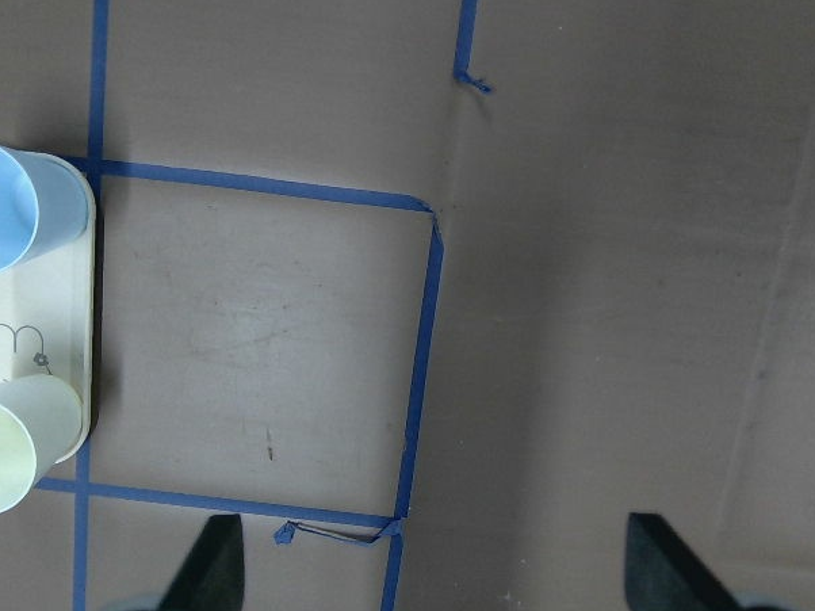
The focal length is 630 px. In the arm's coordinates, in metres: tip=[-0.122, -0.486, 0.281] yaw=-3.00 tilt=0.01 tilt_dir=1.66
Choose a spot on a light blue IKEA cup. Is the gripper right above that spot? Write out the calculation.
Light blue IKEA cup: at (19, 199)
Going straight down, the gripper lands at: (412, 329)
Offset right in the picture: about -0.270 m
Offset up in the picture: about 0.098 m
Picture right, in the arm's axes = (cos(yaw), sin(yaw)) = (cos(-3.00), sin(-3.00)) = (-0.990, -0.141)
Picture up, in the arm's axes = (-sin(yaw), cos(yaw)) = (0.141, -0.990)
Move = offset right * picture right + offset up * picture up = -0.270 * (-0.990, -0.141) + 0.098 * (0.141, -0.990) = (0.281, -0.059) m
Target = tip + move = (-0.122, -0.486) + (0.281, -0.059) = (0.159, -0.545) m
Distance to move = sqrt(0.281^2 + (-0.059)^2) = 0.287 m
Lined up (within 0.02 m)? 0.287 >= 0.02, so no
